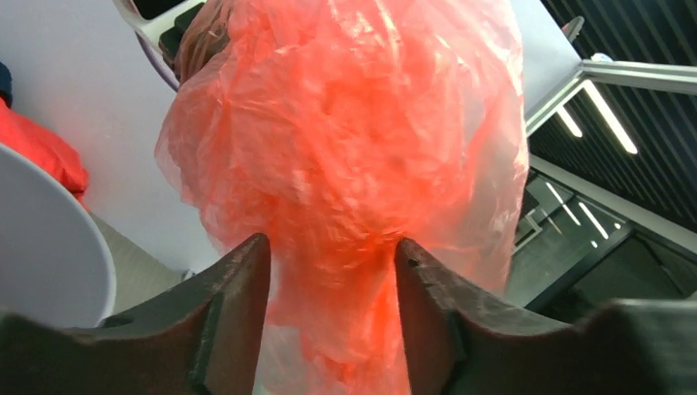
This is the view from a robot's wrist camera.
Input: what depth is the spot at pixel [110, 159] at
Answer in cm. Number only.
Output: 81.8
Input: Please tell me whether the spot at pixel [140, 169] or the spot at pixel [442, 280] is farther from the camera.
Output: spot at pixel [140, 169]
Input: How far away does the spot at pixel [137, 115] sit from the point where this was shot (cm)? Number only.
Output: 79.7
Input: What is the distance between the camera and the spot at pixel [475, 172] (cm)? Number only.
Output: 16.5
Input: I'd like the distance from the camera to the spot at pixel [455, 312]. Answer in cm. Number only.
Output: 7.8
Input: Based on this photo, what's the distance between the spot at pixel [442, 280] and the spot at pixel [110, 159] (cm)? Number only.
Output: 87.9
Input: From the spot at pixel [604, 44], how far is the spot at pixel [455, 312] (cm)? Number only.
Output: 333.5
